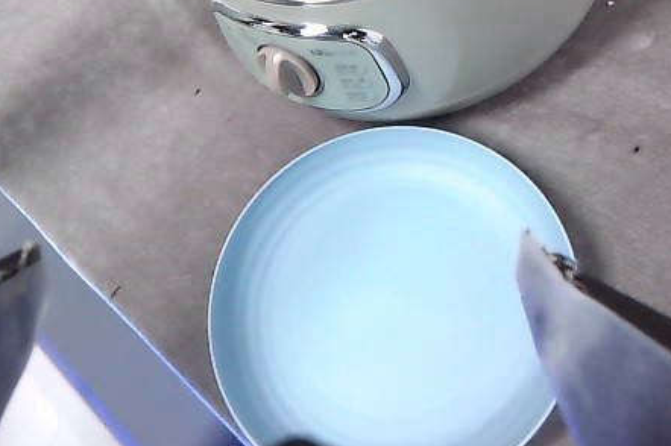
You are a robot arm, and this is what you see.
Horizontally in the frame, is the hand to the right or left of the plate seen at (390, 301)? left
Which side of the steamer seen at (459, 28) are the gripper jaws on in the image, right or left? left
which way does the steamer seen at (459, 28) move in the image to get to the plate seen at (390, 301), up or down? down
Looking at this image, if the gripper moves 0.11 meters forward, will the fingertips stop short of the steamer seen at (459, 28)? Yep
